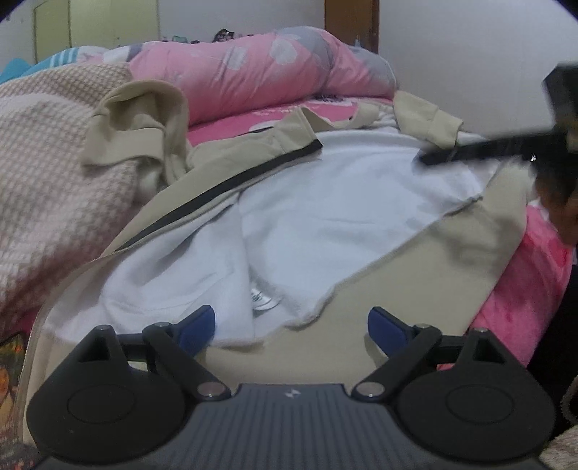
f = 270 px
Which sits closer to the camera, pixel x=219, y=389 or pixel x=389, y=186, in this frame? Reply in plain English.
Pixel x=219, y=389 is in front.
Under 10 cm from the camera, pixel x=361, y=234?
no
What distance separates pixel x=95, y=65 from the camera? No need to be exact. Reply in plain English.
Its depth is about 34 cm.
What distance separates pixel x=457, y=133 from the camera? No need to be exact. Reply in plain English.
It's 45 cm away.
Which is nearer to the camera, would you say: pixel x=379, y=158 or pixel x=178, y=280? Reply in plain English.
Pixel x=178, y=280, I think.
